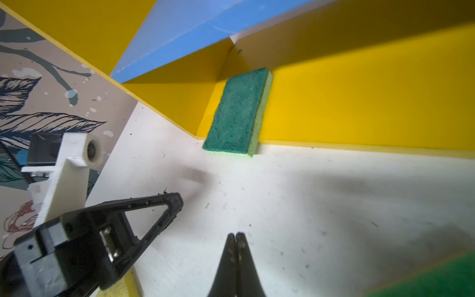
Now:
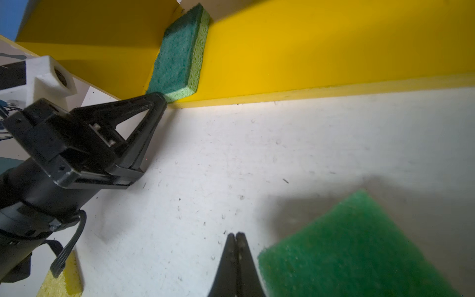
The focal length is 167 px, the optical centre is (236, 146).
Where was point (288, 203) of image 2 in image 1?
[379, 247]
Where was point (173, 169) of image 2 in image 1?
[239, 194]
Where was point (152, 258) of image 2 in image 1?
hidden
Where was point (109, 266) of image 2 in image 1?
[172, 280]
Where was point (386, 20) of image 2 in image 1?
out of view
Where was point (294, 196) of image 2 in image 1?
[385, 240]
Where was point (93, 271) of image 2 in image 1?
[153, 283]
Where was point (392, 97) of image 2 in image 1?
out of view
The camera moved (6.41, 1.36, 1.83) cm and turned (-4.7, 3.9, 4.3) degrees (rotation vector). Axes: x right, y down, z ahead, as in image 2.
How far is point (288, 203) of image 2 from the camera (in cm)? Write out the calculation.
Same point in image 1: (379, 247)
Lens distortion: small, but non-square pixels can throw off triangulation
Estimated depth ≈ 11.4 cm
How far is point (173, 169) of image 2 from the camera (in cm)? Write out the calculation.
Same point in image 1: (239, 194)
Lens distortion: small
With the camera's turn undone = (239, 194) rotated by (4.7, -3.9, -4.3) degrees = (231, 180)
Shift in x = 231 - 173 = 58 px
Pixels from centre = 231 - 236 = -5 px
Depth = (focal length · move right - pixels from centre · move ahead) / shift = (167 · 6.41 - (-5) · 1.83) / 58 = (1070.47 - (-9.15)) / 58 = 1079.62 / 58 = 18.6 cm
